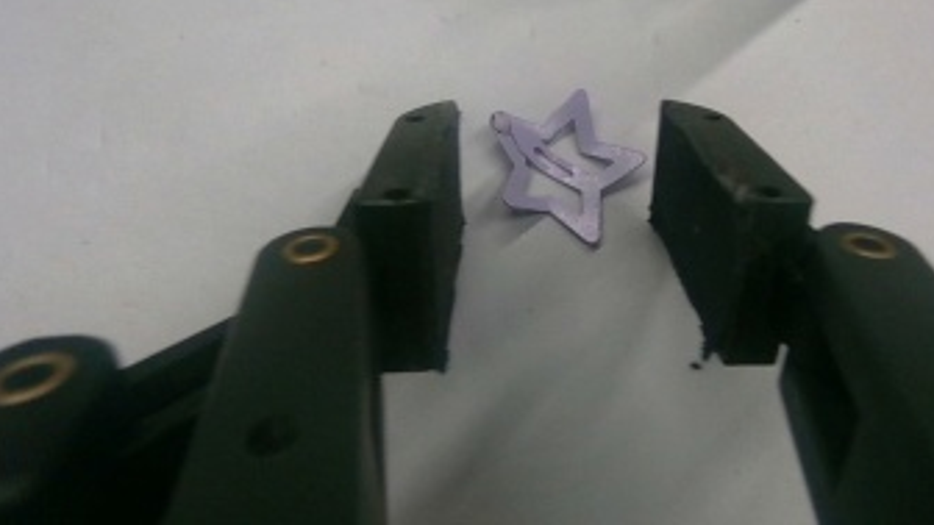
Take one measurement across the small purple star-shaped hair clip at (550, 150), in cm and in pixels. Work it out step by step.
Real size ≈ 2.7 cm
Opposite edges: (492, 117), (610, 185)
Size in the image = sqrt((610 - 492)^2 + (185 - 117)^2) = 136 px
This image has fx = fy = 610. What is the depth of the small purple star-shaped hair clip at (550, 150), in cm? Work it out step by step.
Distance = focal length * real size / size in the image = 610 * 2.7 / 136 = 12.1 cm
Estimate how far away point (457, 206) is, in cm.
9.5
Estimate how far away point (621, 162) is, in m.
0.119
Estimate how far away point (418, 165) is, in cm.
8.1
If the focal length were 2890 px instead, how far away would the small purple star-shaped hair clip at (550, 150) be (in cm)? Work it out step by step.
Distance = focal length * real size / size in the image = 2890 * 2.7 / 136 = 57.4 cm
